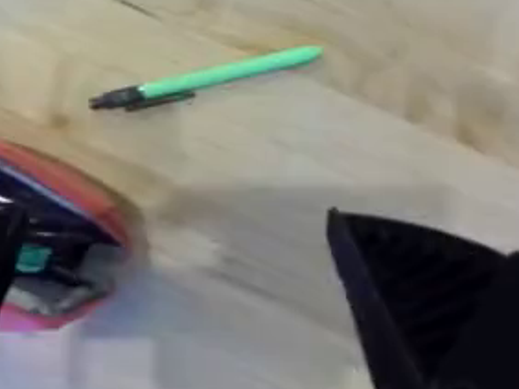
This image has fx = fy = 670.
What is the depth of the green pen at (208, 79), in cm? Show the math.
Real size ≈ 14.6 cm
Edges: (90, 108), (321, 53)
Size in pixels = sqrt((321 - 90)^2 + (108 - 53)^2) = 237 px
Depth = focal length * real size / size in pixels = 670 * 14.6 / 237 = 41.3 cm
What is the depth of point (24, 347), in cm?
40.8
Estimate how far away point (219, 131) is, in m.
0.418
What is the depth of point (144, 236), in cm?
41.3
